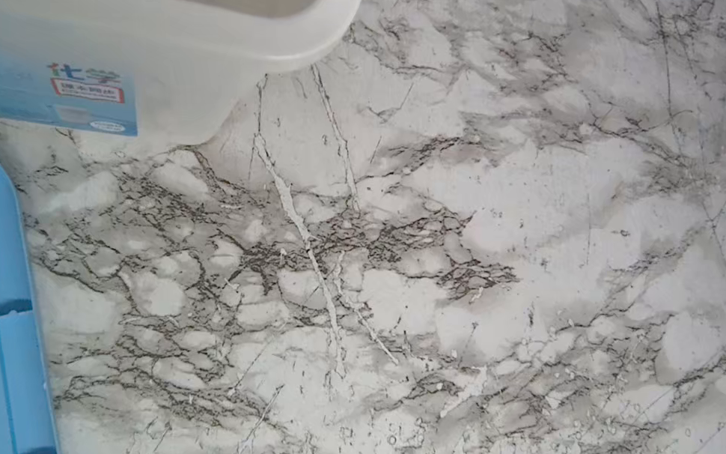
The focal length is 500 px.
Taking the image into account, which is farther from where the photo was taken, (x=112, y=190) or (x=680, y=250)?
(x=680, y=250)

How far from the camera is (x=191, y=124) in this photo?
0.252m

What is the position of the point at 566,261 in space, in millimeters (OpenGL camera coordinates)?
(151, -25, -414)

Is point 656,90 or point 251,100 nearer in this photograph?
point 251,100

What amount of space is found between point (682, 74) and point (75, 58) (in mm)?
509

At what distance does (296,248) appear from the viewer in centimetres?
32.4

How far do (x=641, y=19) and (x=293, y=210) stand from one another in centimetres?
36.5

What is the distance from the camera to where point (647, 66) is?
48.3 cm

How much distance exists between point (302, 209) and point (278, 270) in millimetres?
41

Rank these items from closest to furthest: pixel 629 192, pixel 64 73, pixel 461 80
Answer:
pixel 64 73
pixel 461 80
pixel 629 192

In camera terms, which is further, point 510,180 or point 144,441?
point 510,180

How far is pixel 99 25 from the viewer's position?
5.07 inches

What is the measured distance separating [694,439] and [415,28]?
0.373 meters

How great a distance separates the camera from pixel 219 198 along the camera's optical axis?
0.307m

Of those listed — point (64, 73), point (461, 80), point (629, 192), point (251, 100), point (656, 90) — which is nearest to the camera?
point (64, 73)

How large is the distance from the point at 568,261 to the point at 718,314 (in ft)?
0.514

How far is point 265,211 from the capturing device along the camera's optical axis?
1.046ft

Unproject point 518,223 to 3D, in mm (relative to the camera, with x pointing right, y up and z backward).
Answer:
(112, 2, -401)

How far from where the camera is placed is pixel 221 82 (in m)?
0.192

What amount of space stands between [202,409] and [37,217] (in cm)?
14.1

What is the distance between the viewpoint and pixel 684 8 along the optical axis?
0.514m

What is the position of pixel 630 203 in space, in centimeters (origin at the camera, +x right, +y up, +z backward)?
(21.3, 1.8, -45.1)

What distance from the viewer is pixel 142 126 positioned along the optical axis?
25.3 centimetres
